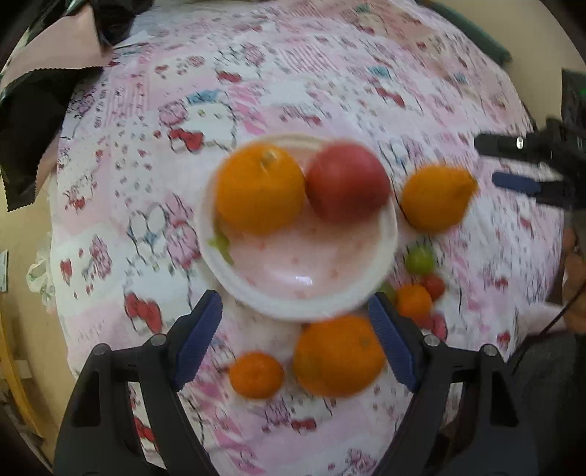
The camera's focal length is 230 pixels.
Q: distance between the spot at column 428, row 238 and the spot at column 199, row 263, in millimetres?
262
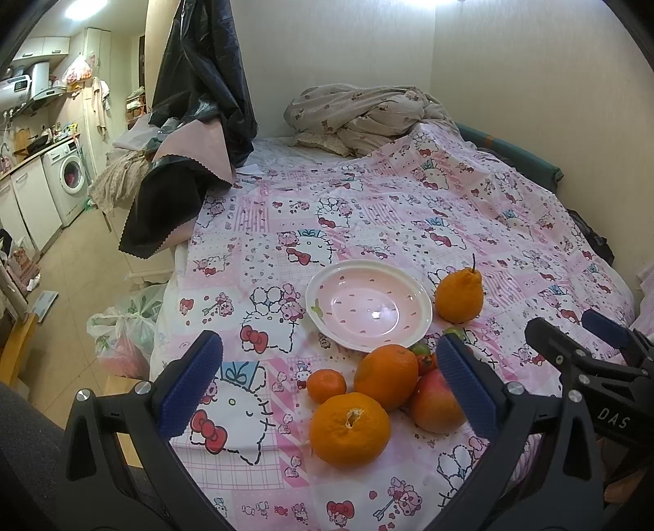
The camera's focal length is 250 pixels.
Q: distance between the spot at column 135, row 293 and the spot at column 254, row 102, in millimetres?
1327
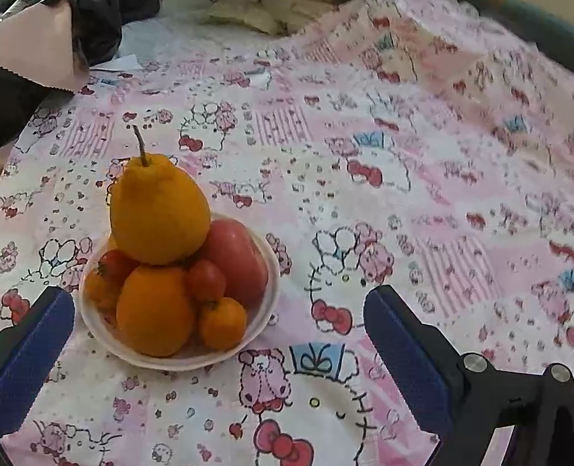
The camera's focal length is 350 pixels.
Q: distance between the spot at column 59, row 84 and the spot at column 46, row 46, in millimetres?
106
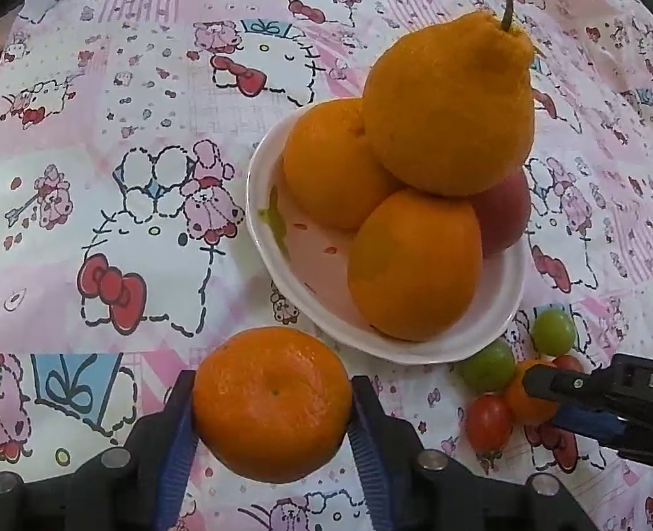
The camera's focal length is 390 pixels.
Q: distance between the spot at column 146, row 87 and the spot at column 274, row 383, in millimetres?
273
